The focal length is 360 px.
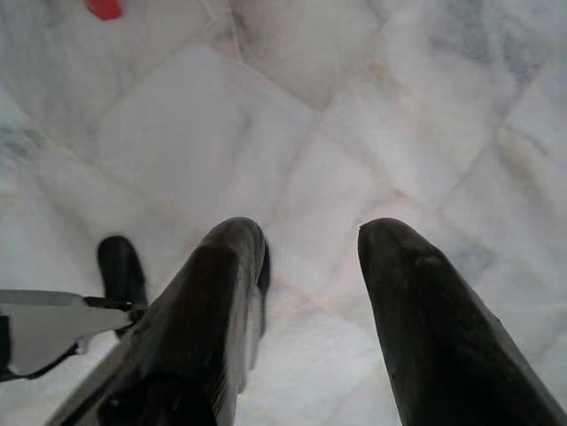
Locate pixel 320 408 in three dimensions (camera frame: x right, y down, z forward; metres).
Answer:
(0.065, 0.373, 0.666)

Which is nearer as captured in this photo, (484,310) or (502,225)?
(484,310)

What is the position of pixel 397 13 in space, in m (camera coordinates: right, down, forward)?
(0.194, -0.340, 0.616)

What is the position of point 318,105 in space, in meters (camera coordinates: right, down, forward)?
(0.057, -0.181, 0.619)

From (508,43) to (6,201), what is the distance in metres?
0.93

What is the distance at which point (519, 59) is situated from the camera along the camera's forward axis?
0.62 metres

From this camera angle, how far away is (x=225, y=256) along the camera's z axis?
0.237ft

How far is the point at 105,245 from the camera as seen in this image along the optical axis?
24.68 inches

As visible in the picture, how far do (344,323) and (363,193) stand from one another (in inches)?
9.35

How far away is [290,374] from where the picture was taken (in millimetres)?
660

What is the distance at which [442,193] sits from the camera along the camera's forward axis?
63.4 centimetres

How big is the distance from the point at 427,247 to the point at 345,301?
0.59 meters

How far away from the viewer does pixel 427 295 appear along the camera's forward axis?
6.3 centimetres

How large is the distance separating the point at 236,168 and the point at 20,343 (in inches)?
15.19

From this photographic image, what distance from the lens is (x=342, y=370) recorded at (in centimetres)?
65.9

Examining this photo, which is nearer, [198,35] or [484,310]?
[484,310]

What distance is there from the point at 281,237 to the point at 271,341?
0.19 metres

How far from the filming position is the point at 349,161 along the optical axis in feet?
2.06

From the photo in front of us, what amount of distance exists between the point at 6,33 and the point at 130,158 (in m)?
0.29

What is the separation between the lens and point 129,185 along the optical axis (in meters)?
0.62
